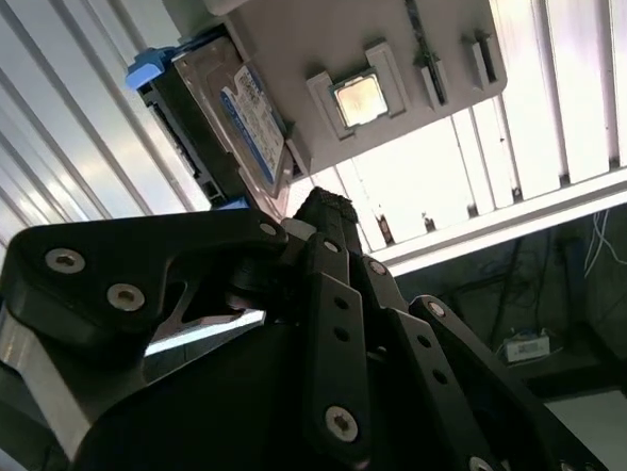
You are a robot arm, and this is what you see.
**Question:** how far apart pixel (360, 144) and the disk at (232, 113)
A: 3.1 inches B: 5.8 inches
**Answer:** B: 5.8 inches

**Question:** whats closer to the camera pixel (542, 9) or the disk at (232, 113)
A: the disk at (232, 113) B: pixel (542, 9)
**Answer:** A: the disk at (232, 113)

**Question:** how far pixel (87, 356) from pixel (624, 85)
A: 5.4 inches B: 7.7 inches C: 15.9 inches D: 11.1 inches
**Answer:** C: 15.9 inches

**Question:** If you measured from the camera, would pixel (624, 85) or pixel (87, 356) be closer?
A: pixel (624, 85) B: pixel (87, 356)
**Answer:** B: pixel (87, 356)

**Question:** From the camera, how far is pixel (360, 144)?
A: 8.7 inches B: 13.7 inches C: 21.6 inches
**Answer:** B: 13.7 inches

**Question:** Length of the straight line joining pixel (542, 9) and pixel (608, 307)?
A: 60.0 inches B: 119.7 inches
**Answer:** A: 60.0 inches

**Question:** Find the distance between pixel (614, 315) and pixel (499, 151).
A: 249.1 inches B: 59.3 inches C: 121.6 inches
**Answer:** B: 59.3 inches

